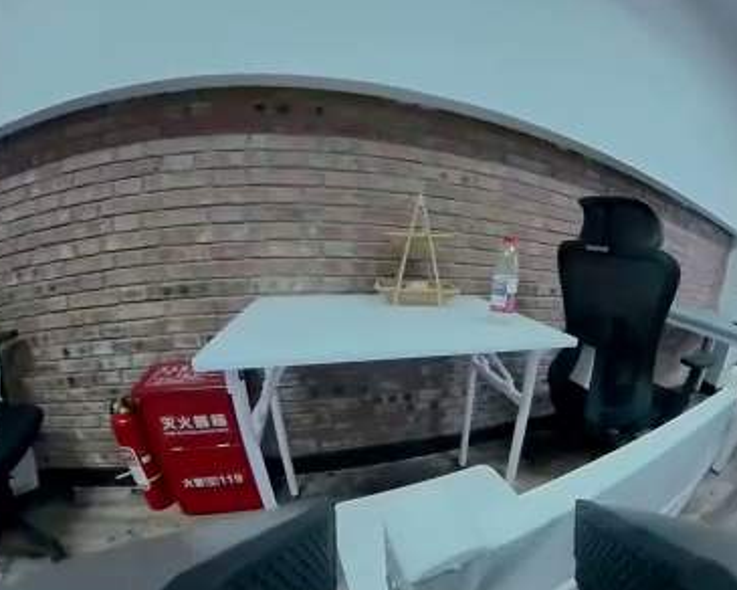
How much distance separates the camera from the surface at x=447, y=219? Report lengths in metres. 1.114 metres
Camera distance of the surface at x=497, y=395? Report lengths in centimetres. 127.3 centimetres
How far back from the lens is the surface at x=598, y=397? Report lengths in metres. 0.817 metres
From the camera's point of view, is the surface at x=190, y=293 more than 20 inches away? yes
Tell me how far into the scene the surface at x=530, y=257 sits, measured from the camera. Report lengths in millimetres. 1183 millimetres
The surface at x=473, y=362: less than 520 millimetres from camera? no
